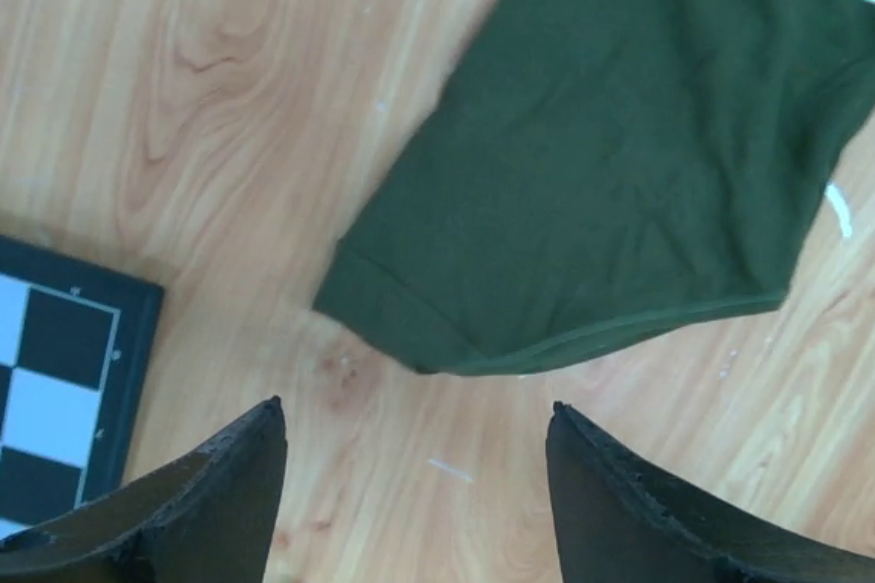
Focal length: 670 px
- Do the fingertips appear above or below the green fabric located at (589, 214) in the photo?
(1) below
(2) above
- (1) below
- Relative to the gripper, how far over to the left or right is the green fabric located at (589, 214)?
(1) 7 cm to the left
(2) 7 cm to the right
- (2) 7 cm to the right
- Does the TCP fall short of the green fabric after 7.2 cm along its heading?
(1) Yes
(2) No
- (1) Yes
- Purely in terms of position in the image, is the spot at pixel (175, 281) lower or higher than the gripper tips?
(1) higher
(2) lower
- (1) higher
